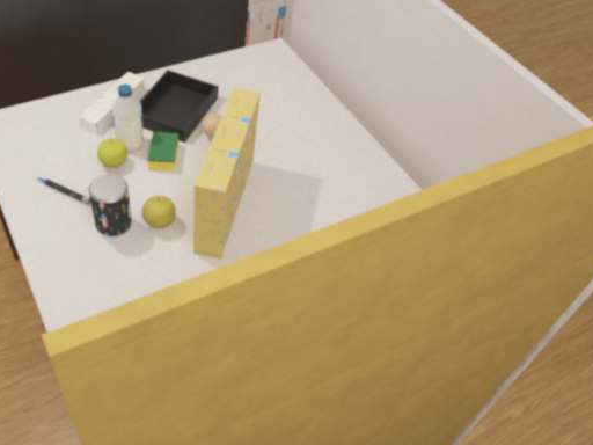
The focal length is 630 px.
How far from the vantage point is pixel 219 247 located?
1188 millimetres

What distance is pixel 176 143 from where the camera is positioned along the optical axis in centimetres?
136.5

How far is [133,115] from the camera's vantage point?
1.297 meters

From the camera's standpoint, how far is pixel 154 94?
1485 millimetres

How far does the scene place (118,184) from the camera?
1.163 metres

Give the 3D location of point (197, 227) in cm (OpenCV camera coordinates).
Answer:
(-18.5, 0.9, 115.6)

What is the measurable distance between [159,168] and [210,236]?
10.39 inches

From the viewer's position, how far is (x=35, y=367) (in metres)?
1.854

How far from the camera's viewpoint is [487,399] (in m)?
1.448

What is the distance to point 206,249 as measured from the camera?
120.1 cm

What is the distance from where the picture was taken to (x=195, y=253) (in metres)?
1.216

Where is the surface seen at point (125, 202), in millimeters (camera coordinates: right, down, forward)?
(-325, -39, 1168)

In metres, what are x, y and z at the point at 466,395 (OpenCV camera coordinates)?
(0.338, 0.349, 1.301)

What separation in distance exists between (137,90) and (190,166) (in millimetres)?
269

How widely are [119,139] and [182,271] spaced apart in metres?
0.359

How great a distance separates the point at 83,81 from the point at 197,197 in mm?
847

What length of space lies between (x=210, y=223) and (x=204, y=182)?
0.093m
